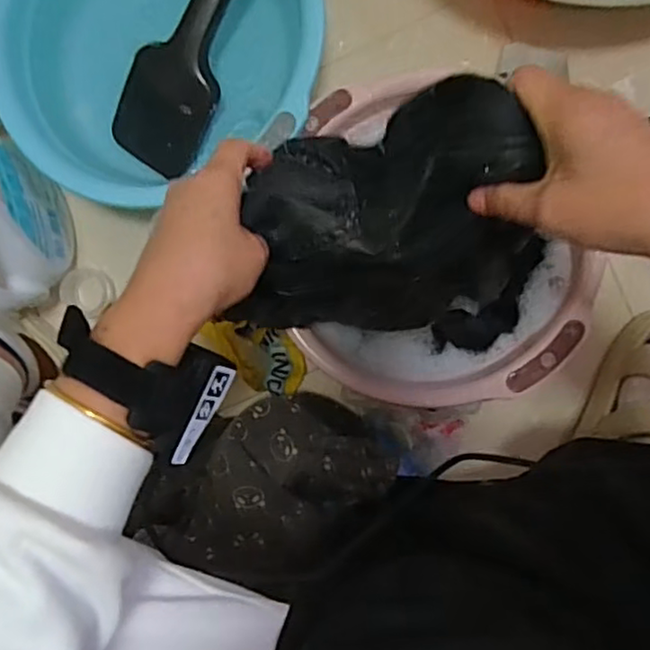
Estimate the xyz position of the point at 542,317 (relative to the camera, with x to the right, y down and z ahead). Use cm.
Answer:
(19.1, -0.5, 62.2)

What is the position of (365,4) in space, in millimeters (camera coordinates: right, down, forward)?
(38, -325, 701)

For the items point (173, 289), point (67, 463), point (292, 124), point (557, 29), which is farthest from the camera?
point (557, 29)

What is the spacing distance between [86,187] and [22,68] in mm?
129

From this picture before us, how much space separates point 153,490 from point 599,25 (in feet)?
2.07

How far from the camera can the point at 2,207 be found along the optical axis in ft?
1.89

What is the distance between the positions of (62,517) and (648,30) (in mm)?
675

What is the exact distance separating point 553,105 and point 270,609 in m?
0.33

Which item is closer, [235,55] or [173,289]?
[173,289]

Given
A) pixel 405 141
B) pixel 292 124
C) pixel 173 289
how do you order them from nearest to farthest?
pixel 173 289 < pixel 405 141 < pixel 292 124

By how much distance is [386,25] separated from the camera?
70.1 centimetres

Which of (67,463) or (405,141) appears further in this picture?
(405,141)

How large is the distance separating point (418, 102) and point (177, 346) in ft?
0.69

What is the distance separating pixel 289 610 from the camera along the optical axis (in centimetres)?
42.0

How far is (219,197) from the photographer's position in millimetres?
348

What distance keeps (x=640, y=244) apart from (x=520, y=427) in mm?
404

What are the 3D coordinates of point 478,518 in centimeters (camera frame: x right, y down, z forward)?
(12.1, 15.5, 54.3)

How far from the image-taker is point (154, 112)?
0.65 meters

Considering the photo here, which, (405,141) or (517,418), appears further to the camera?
(517,418)

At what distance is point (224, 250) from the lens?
0.34 m

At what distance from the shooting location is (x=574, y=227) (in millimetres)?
341

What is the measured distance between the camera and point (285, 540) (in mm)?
598

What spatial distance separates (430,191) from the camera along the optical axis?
395 mm
